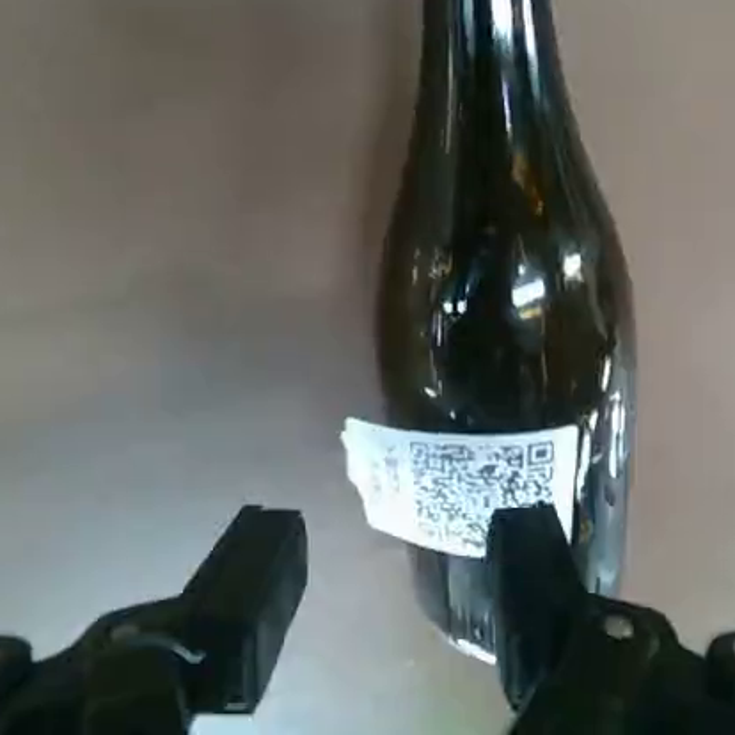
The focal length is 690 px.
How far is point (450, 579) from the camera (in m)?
0.234
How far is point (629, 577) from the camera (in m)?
0.398
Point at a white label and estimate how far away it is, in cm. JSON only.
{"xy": [466, 487], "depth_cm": 20.2}
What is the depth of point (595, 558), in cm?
23.3
